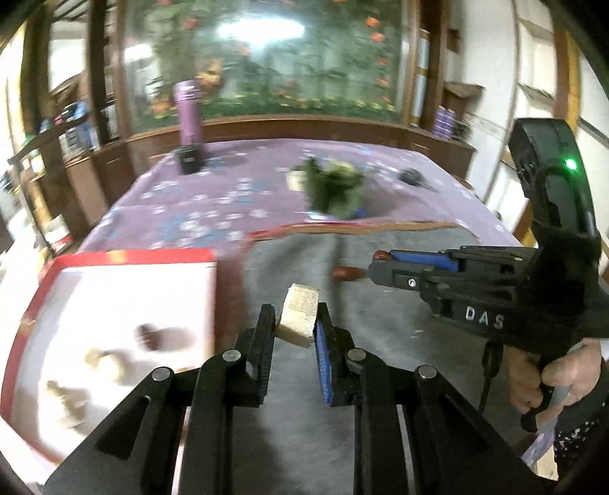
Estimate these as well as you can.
[request] For this image, determine the depth of pixel (x=303, y=205). Answer in a sentence.
[reply] The estimated depth of pixel (x=303, y=205) from the camera is 38.8 cm.
[request] Pixel (x=127, y=339) vs pixel (x=323, y=272), which is nearer the lens? Answer in a sentence.
[reply] In the comparison between pixel (x=127, y=339) and pixel (x=323, y=272), the closer to the camera is pixel (x=127, y=339).
[request] I want to know how far pixel (x=216, y=147) is from the camera. Answer in a sentence.
[reply] Seen from the camera, pixel (x=216, y=147) lies at a depth of 64.2 cm.
[request] Where along the depth axis is pixel (x=275, y=208), counting from the camera? Tell me briefly.
[reply] The scene depth at pixel (x=275, y=208) is 37.9 cm.
